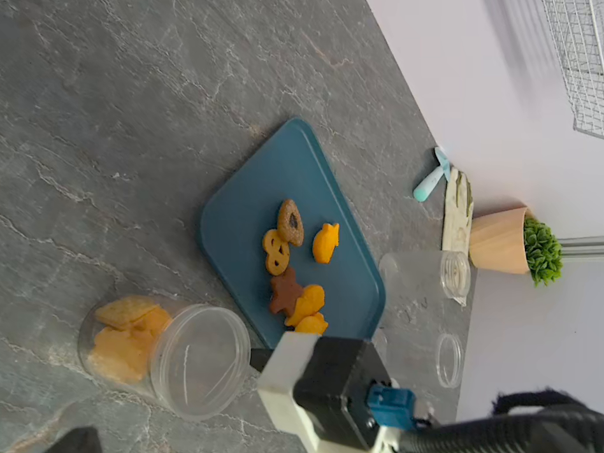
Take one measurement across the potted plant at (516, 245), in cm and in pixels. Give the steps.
True span ≈ 13.0 cm
Edge pixels: (510, 272), (527, 208)
Span in the image = √((527 - 510)² + (272 - 208)²) = 66 px
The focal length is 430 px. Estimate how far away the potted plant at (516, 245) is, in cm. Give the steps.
Depth = focal length · true span / span in the image = 430 · 13.0 / 66 = 84.7 cm
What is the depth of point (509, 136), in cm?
81.2
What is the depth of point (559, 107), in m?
0.739
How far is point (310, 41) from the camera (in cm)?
57.6
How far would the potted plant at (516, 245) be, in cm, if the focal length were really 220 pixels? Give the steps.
Depth = focal length · true span / span in the image = 220 · 13.0 / 66 = 43.3 cm
